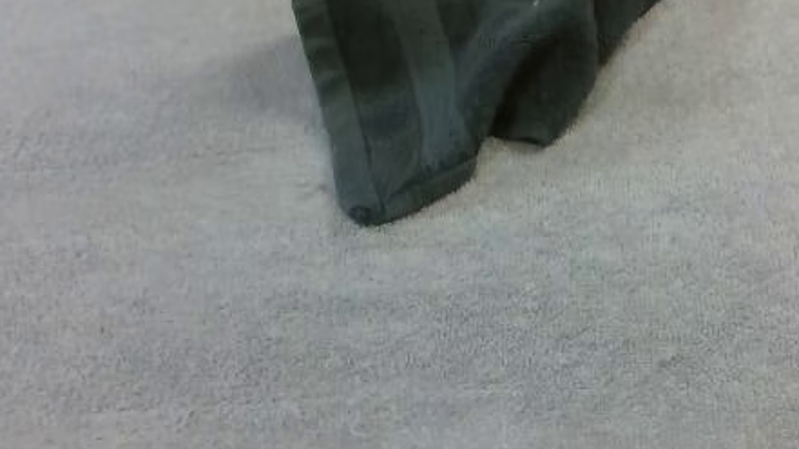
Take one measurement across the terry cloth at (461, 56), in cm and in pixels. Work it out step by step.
Physical span ~ 17.6 cm
Endpoints: (319, 93), (647, 8)
Span in the image = sqrt((647 - 319)**2 + (93 - 8)**2) = 339 px
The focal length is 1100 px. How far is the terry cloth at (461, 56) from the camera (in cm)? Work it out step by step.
Depth = focal length * physical span / span in the image = 1100 * 17.6 / 339 = 57.1 cm
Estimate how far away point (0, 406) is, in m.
0.452
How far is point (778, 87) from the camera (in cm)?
53.1
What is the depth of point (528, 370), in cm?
42.9
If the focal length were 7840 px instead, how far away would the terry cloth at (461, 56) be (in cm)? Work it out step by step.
Depth = focal length * physical span / span in the image = 7840 * 17.6 / 339 = 407.0 cm
